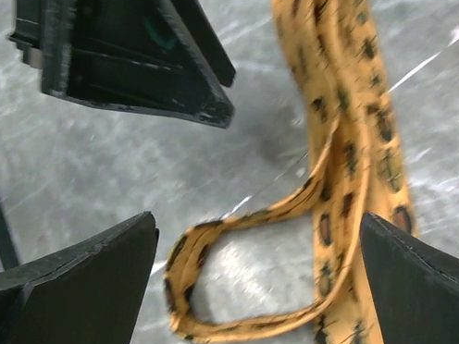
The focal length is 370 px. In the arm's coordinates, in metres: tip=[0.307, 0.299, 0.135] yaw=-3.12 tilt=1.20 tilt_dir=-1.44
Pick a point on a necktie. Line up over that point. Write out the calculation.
Necktie: pixel (325, 28)
Where the gripper would land: (312, 252)
Error right in the picture ≈ 0.024 m
Error up in the picture ≈ 0.149 m
Picture right, in the arm's axes = (cos(yaw), sin(yaw)) = (cos(-3.12), sin(-3.12)) = (-1.000, -0.022)
Picture up, in the arm's axes = (-sin(yaw), cos(yaw)) = (0.022, -1.000)
Move = error right × picture right + error up × picture up = 0.024 × (-1.000, -0.022) + 0.149 × (0.022, -1.000) = (-0.021, -0.150) m
Target = tip + move = (0.307, 0.299) + (-0.021, -0.150) = (0.286, 0.149) m
Length of the move = √((-0.021)² + (-0.150)²) = 0.151 m
Already lined up (within 0.02 m)? 0.151 ≥ 0.02, so no
